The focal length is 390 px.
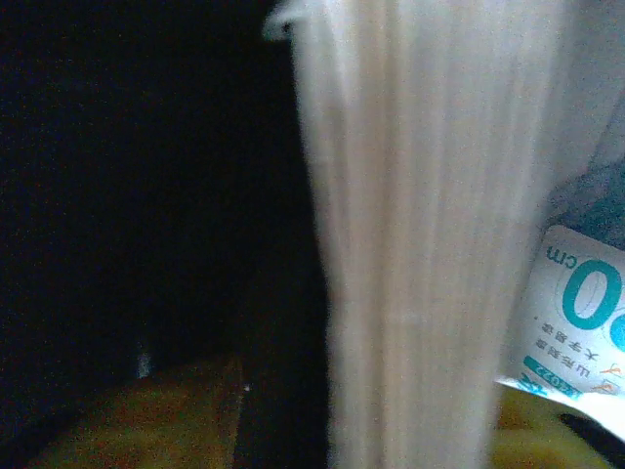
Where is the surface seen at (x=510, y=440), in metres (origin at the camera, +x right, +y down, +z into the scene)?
(0.031, 0.032, 0.059)

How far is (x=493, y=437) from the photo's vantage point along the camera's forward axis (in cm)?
6.1

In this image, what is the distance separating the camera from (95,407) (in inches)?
2.62

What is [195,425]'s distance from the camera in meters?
0.067

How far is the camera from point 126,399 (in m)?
0.071

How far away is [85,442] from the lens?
2.32 inches

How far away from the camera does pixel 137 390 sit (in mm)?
73

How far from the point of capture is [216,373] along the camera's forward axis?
0.262ft

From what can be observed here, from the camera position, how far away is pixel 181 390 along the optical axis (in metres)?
0.073

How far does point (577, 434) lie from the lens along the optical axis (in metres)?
0.059

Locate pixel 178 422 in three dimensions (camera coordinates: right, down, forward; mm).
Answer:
(-22, 32, 64)

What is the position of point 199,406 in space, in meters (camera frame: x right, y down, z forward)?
(-0.020, 0.032, 0.070)

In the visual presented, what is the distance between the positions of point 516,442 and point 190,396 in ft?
0.182
